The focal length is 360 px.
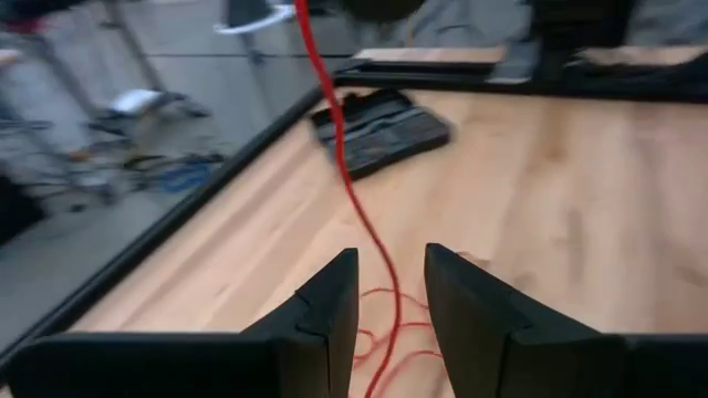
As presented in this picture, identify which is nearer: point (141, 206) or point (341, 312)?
point (341, 312)

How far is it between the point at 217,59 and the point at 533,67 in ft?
12.132

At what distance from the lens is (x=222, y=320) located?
33.6 cm

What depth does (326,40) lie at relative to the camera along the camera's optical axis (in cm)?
322.9

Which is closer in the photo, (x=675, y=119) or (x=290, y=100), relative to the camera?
(x=675, y=119)

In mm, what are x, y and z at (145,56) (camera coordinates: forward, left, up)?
(2623, 1563, 1075)

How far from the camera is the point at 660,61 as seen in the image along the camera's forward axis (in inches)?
20.37

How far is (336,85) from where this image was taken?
2.207 feet

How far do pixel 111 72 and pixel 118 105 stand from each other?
0.737 metres

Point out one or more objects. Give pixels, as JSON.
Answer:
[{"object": "wire", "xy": [350, 188]}]

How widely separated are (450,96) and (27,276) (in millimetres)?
2046

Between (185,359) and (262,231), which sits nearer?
(185,359)

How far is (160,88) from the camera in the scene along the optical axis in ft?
8.880

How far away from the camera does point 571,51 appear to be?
1.615ft

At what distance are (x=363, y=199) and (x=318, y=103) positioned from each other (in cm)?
28.0

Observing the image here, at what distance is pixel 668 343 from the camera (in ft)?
0.113

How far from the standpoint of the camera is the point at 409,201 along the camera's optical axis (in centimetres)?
40.9

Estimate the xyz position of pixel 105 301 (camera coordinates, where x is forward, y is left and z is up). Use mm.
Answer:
(381, 270, -106)
